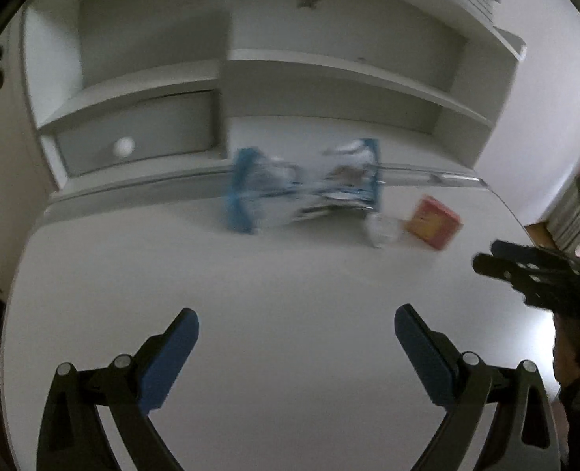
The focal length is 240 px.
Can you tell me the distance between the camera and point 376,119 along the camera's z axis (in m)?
0.411

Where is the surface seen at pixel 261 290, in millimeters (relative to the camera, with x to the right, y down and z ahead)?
(-20, 38, 165)

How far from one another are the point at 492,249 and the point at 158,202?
0.342 meters

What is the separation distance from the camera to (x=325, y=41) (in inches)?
10.93

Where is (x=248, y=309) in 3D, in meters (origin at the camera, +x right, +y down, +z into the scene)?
(-0.028, 0.049, 0.155)

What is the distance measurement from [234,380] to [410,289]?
0.494 feet

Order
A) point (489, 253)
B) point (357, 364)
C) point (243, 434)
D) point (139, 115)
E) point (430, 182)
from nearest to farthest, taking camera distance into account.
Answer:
point (243, 434) → point (357, 364) → point (139, 115) → point (489, 253) → point (430, 182)

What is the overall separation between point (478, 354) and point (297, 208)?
0.201 m

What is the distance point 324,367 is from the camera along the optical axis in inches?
5.27

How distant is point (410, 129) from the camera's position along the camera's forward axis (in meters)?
0.440

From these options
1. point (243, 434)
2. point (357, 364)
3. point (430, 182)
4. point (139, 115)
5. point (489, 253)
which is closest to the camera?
point (243, 434)

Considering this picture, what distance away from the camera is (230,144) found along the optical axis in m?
0.285

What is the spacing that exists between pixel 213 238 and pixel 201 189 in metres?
0.066

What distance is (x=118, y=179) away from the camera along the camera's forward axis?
8.66 inches

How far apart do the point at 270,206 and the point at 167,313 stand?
4.31 inches

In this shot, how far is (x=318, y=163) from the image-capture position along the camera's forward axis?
18.4 cm

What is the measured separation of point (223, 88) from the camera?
0.647ft

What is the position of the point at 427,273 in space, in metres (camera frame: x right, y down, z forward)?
(0.124, 0.034, 0.192)

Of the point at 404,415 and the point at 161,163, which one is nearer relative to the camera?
the point at 404,415

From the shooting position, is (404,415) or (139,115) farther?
(139,115)

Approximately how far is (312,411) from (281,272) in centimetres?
10.0

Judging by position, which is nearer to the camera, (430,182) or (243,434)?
(243,434)

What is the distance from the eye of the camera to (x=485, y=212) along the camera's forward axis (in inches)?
11.23
